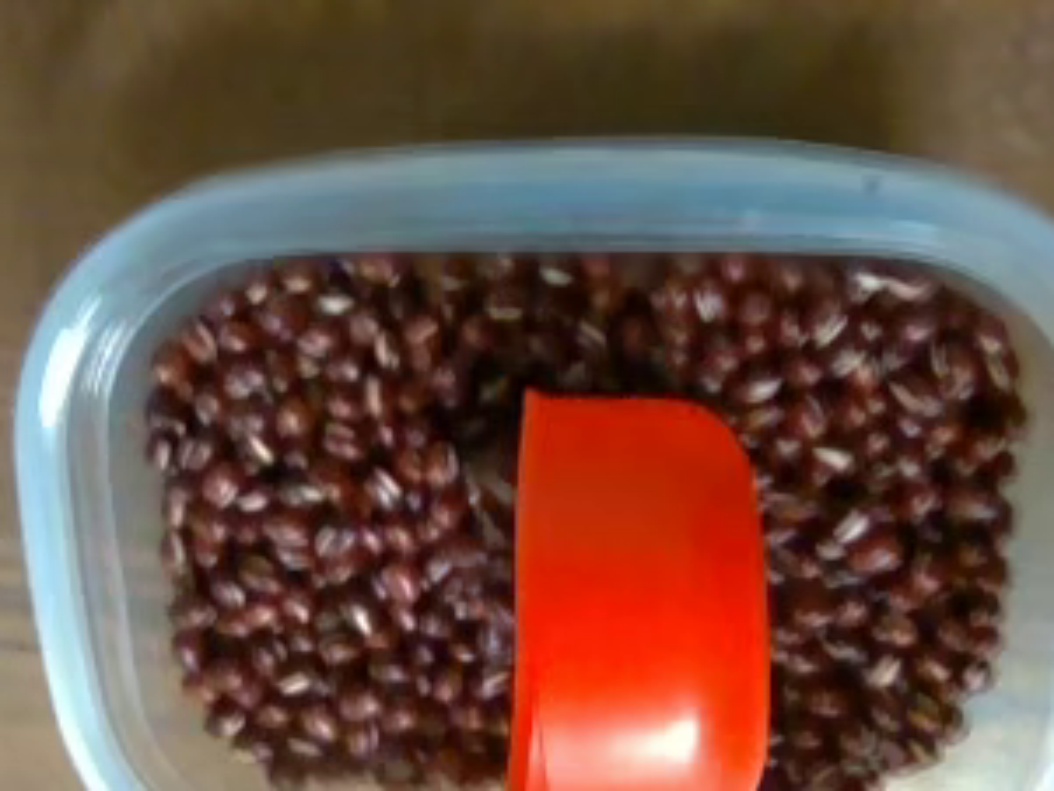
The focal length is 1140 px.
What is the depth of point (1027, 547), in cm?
17.5
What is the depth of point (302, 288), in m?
0.172
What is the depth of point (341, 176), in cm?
15.3
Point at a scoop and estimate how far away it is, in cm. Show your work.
Pixel: (642, 607)
Opposite edges: (519, 622), (764, 631)
Apparent size = sqrt((764 - 519)**2 + (631 - 622)**2) = 245 px
Actual size ~ 2.7 cm
Distance = focal length * actual size / apparent size = 1140 * 2.7 / 245 = 12.6 cm
